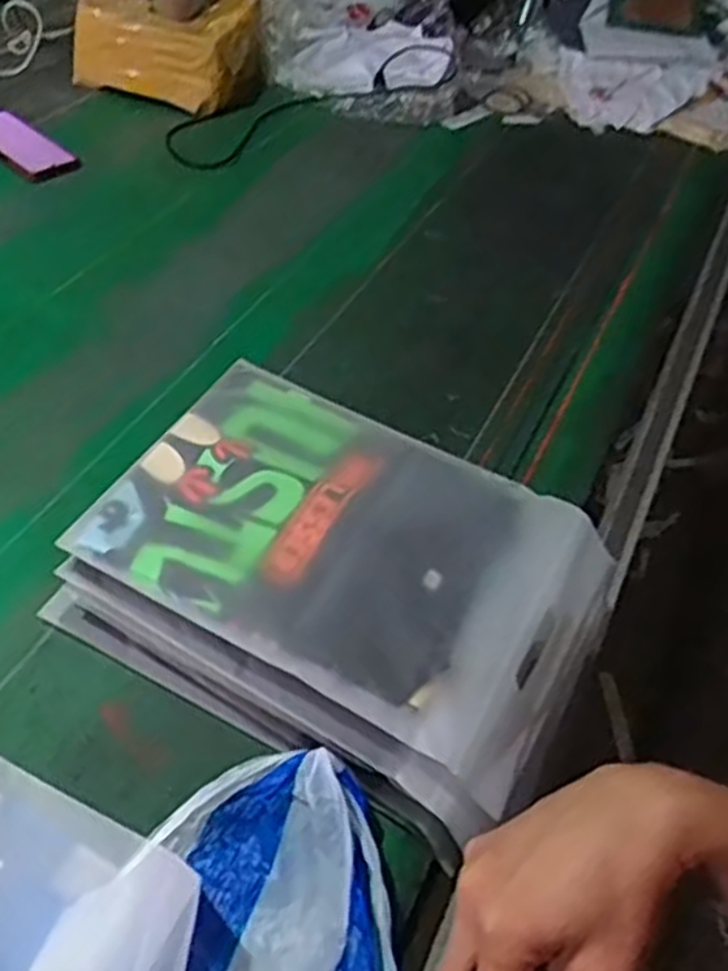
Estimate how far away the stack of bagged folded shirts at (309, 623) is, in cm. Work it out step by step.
Edge pixels: (76, 520), (521, 797)
Physical size ≈ 40.3 cm
Apparent size = √((521 − 76)² + (797 − 520)²) = 524 px
Focal length ≈ 880 px
Depth = focal length × physical size / apparent size = 880 × 40.3 / 524 = 67.7 cm
